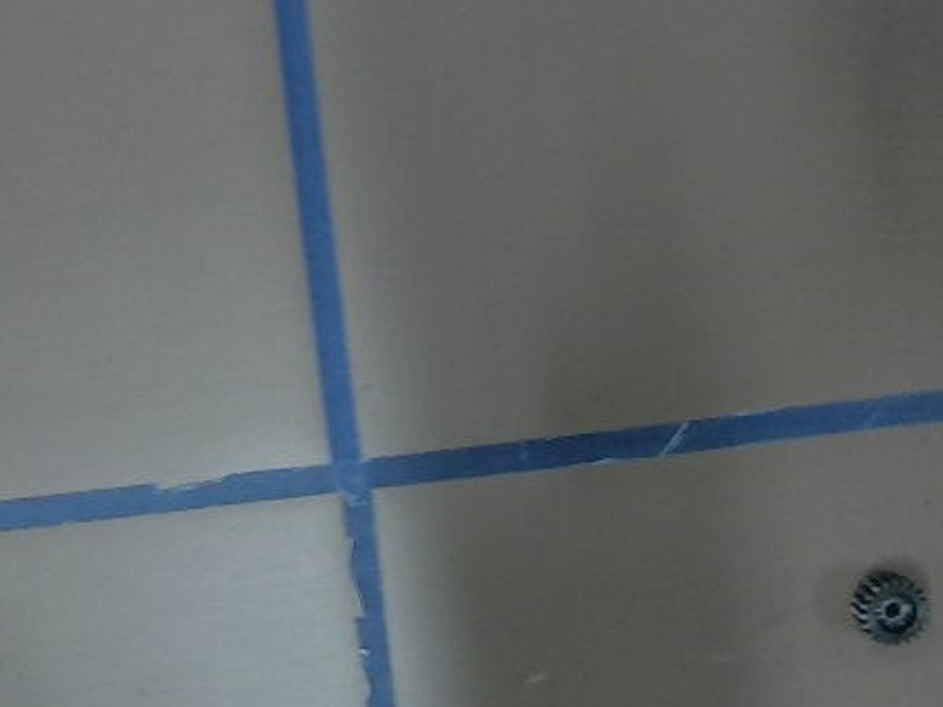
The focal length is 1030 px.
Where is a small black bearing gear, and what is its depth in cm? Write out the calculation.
Pixel: (888, 601)
Edge pixels: (852, 608), (928, 608)
Size in pixels = 928 - 852 = 76 px
Physical size ≈ 2.4 cm
Distance from the camera = focal length × physical size / size in pixels = 1030 × 2.4 / 76 = 32.5 cm
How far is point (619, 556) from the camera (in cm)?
33.1
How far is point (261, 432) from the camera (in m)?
0.330
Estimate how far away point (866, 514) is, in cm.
32.6
